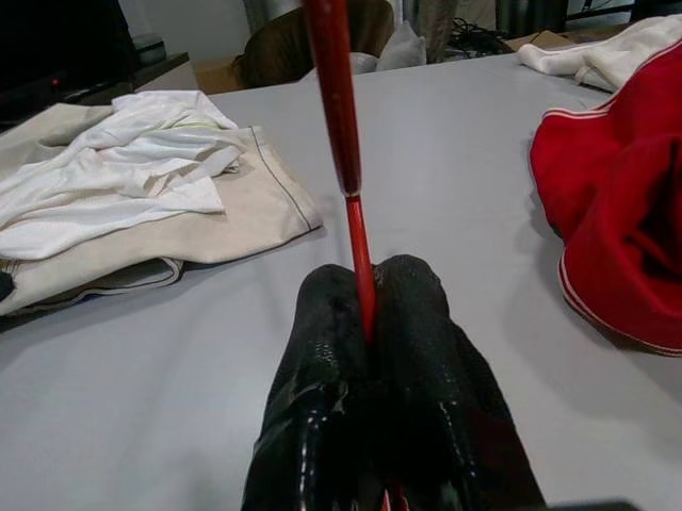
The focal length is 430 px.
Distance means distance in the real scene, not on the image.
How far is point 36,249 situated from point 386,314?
0.835 ft

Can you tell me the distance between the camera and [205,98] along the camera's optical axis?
383mm

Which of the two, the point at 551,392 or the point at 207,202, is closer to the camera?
the point at 551,392

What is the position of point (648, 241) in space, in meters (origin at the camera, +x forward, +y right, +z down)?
(0.193, 0.139, -0.005)

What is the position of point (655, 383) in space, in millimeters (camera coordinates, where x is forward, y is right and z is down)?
(176, 129, 54)

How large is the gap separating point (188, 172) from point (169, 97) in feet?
0.352

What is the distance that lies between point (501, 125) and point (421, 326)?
1.324 feet

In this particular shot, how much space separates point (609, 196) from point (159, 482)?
0.708 feet

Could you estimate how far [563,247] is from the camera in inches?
9.99

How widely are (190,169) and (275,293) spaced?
0.138m

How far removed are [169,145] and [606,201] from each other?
0.293 m

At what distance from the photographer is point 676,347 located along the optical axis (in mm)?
170

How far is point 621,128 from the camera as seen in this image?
0.977 feet

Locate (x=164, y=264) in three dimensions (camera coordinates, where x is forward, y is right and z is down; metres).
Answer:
(0.256, -0.104, 0.007)

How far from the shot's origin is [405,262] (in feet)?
0.283

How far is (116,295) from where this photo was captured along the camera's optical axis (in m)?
0.233

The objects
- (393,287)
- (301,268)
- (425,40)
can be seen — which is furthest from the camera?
(425,40)

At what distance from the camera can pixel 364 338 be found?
0.071 m

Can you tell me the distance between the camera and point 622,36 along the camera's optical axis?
0.468m

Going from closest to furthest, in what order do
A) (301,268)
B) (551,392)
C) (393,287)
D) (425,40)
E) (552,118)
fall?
(393,287), (551,392), (301,268), (552,118), (425,40)

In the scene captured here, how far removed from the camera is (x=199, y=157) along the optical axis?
12.81 inches

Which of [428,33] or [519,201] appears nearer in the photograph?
[519,201]

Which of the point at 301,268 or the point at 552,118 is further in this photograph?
the point at 552,118
